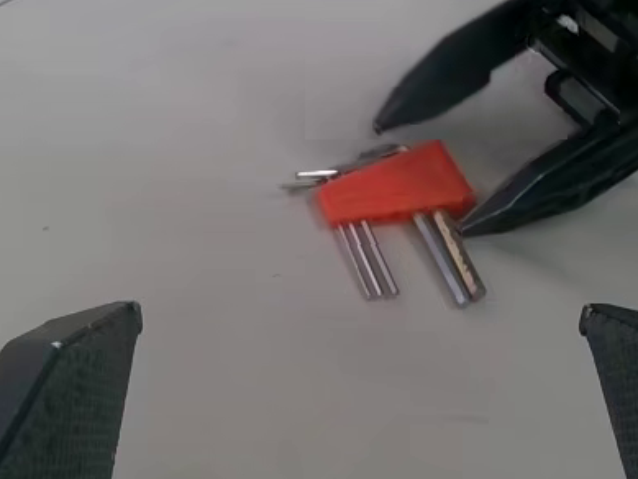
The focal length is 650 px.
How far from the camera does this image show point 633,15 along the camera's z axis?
0.200 metres

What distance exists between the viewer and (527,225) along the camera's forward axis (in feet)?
0.692

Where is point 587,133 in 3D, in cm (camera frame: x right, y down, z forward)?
(8.3, -3.3, 20.2)

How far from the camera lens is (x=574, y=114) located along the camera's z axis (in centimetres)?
23.1

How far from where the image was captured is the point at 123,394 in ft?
0.295

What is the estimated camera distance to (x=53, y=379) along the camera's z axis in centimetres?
6.8

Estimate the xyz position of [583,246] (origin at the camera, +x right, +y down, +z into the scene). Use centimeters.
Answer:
(8.4, 0.3, 20.6)

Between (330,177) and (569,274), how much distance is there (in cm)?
8.2

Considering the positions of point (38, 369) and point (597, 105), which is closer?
point (38, 369)

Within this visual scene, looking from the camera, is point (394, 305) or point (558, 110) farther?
point (558, 110)

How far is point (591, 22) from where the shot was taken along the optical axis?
0.694 feet

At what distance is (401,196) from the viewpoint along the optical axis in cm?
21.0

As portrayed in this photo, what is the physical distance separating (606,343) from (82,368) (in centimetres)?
7.3

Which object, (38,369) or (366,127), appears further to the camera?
(366,127)

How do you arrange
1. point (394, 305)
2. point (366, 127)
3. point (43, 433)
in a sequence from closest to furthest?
point (43, 433) → point (394, 305) → point (366, 127)

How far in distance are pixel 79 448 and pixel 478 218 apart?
6.10 inches

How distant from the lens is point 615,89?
21.0cm

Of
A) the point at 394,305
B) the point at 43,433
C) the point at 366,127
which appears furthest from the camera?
the point at 366,127

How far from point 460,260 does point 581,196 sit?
46mm

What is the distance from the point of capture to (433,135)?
238 mm

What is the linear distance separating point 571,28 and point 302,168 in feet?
0.341

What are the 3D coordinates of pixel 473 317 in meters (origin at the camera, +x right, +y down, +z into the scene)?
(0.044, 0.023, 0.187)
